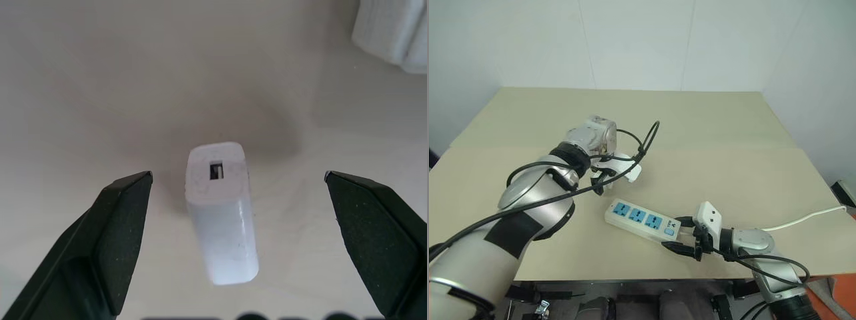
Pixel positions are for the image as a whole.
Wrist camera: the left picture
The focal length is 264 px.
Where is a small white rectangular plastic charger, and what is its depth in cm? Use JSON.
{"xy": [221, 209], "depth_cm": 9.1}
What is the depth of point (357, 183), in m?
0.081
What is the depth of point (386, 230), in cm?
6.7
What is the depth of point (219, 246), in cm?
10.1
